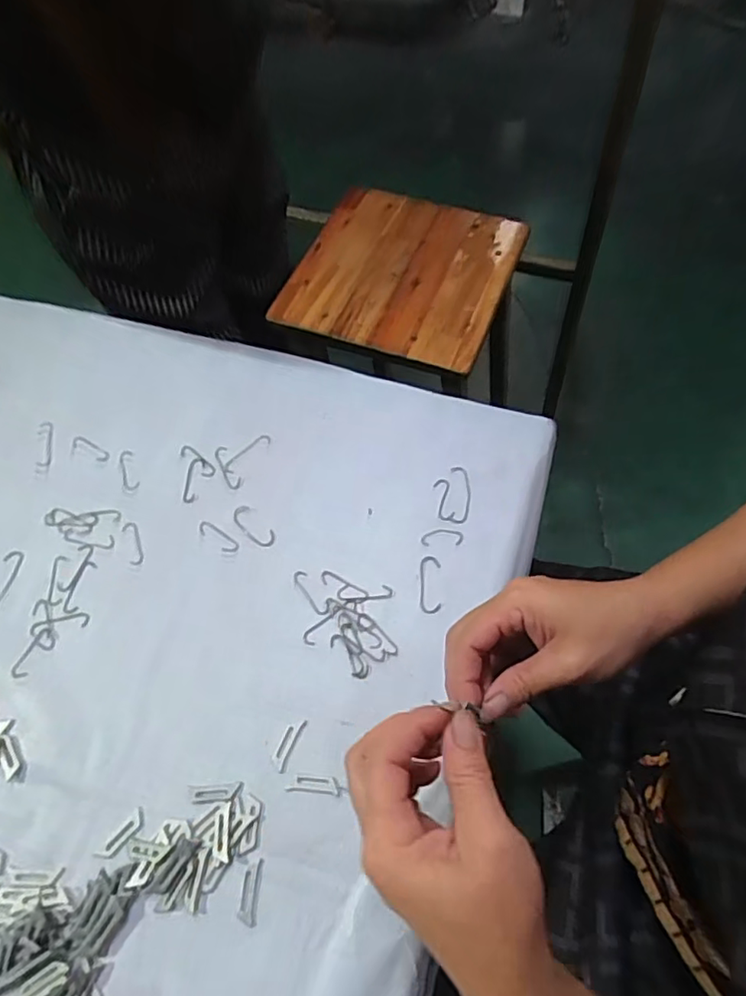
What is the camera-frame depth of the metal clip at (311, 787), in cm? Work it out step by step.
Opposite edges: (287, 785), (343, 791)
Real size across the view ~ 3.7 cm
Apparent size = sqrt((343 - 287)**2 + (791 - 785)**2) = 56 px
Focal length ~ 580 px
Depth = focal length * real size / apparent size = 580 * 3.7 / 56 = 38.3 cm
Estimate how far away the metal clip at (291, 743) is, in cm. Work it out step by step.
Opposite edges: (303, 720), (277, 772)
Real size across the view ~ 4.0 cm
Apparent size = sqrt((303 - 277)**2 + (772 - 720)**2) = 58 px
Depth = focal length * real size / apparent size = 580 * 4.0 / 58 = 40.0 cm
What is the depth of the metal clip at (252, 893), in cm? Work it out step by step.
Opposite edges: (257, 859), (248, 927)
Real size across the view ~ 4.3 cm
Apparent size = sqrt((257 - 248)**2 + (927 - 859)**2) = 69 px
Depth = focal length * real size / apparent size = 580 * 4.3 / 69 = 36.1 cm
